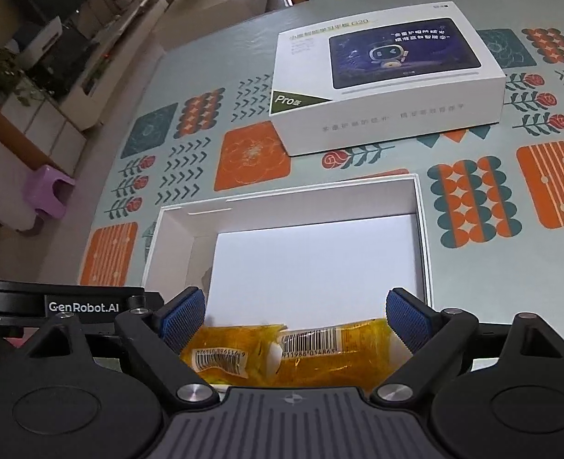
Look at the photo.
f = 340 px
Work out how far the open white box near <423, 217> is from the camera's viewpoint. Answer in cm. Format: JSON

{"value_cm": 23}

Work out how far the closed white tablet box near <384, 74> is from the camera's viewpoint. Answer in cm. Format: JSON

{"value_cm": 31}

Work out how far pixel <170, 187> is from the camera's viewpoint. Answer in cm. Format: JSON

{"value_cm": 45}

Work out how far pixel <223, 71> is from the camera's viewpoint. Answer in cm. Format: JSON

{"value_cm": 54}

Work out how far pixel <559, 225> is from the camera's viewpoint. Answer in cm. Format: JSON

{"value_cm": 24}

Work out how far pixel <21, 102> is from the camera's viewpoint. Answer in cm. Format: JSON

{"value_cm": 163}

